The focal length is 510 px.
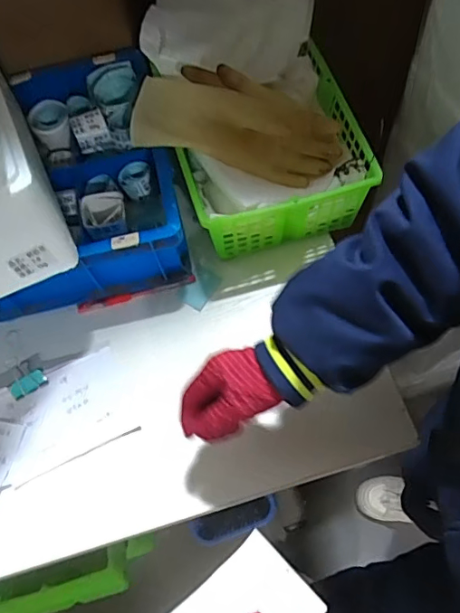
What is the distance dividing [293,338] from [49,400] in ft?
1.061

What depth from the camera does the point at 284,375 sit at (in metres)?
0.410

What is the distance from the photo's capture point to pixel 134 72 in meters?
0.660

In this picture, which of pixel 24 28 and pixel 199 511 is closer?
pixel 199 511

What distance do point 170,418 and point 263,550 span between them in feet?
0.733

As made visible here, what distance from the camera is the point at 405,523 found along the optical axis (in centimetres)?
111.5

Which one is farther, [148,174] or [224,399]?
[148,174]

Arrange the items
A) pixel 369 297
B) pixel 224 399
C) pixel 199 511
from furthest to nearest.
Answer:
pixel 199 511 → pixel 224 399 → pixel 369 297

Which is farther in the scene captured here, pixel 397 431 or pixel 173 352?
pixel 173 352

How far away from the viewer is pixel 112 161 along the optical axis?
649 mm

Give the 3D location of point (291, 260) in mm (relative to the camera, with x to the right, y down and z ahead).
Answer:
(79, -57, 651)

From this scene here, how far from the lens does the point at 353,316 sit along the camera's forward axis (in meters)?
0.380

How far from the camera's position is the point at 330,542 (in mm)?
1145

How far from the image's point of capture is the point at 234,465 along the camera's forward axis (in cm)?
53.6

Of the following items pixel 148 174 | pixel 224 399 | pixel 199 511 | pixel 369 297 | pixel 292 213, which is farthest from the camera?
pixel 148 174

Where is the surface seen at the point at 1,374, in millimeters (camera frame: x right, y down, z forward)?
(-269, 83, 608)

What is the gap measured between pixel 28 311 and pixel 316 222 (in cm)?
36.9

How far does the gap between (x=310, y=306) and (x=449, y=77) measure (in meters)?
0.402

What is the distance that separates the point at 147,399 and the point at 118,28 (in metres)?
0.486

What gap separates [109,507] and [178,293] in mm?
259

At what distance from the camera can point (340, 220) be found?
2.083 ft

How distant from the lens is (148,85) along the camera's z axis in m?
0.623

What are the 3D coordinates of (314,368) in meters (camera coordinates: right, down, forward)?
(0.067, 0.050, 0.395)
